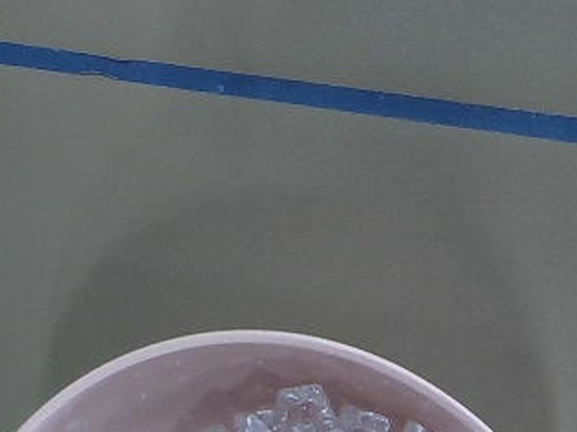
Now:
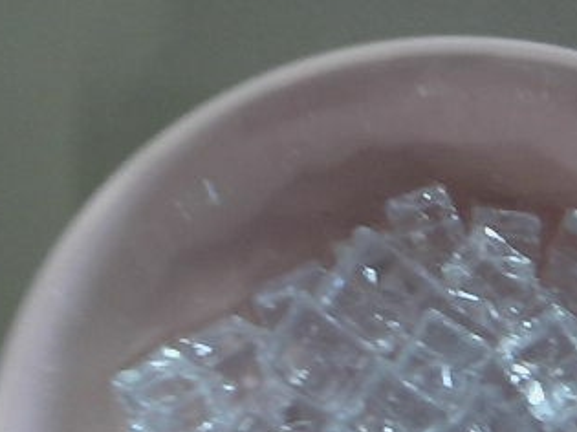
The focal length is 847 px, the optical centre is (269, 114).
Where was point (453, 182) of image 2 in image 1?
[328, 384]
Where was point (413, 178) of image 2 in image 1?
[298, 378]
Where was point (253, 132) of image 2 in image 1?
[162, 362]
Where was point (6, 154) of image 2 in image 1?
[2, 301]
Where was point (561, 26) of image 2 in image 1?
[436, 263]
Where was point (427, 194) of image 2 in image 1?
[309, 391]
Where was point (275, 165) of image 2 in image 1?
[186, 369]
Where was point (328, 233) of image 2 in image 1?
[232, 407]
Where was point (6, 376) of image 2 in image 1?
out of view
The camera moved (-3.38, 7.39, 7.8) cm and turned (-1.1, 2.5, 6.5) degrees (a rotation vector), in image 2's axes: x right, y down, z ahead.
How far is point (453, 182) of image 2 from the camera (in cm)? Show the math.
In image 1: (328, 384)
Lens distortion: small
With the camera's turn undone = (328, 384) rotated by (1.1, -2.5, -6.5) degrees = (320, 359)
Disparity in y = 359 − 182 = 177 px
Pixels from centre = 359 − 114 = 245 px
Depth = (focal length × move down − pixels from centre × move ahead) ÷ disparity = (847 × 7.39 − 245 × 7.8) ÷ 177 = (6259.33 − 1911) ÷ 177 = 4348.33 ÷ 177 = 24.6 cm
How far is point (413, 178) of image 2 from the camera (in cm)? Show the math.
In image 1: (298, 378)
Lens distortion: small
With the camera's turn undone = (298, 378) rotated by (1.1, -2.5, -6.5) degrees = (290, 357)
Disparity in y = 357 − 178 = 179 px
Pixels from centre = 357 − 114 = 243 px
Depth = (focal length × move down − pixels from centre × move ahead) ÷ disparity = (847 × 7.39 − 243 × 7.8) ÷ 179 = (6259.33 − 1895.4) ÷ 179 = 4363.93 ÷ 179 = 24.4 cm
